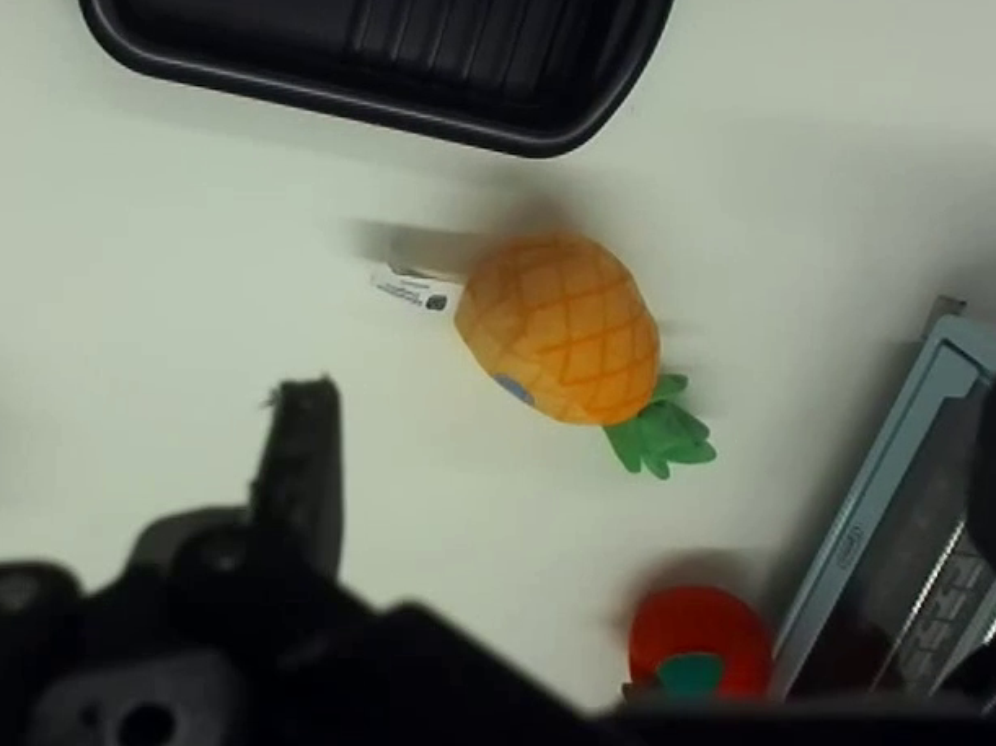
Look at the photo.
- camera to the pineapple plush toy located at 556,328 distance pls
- 20.7in
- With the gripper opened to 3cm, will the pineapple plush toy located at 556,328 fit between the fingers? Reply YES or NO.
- NO
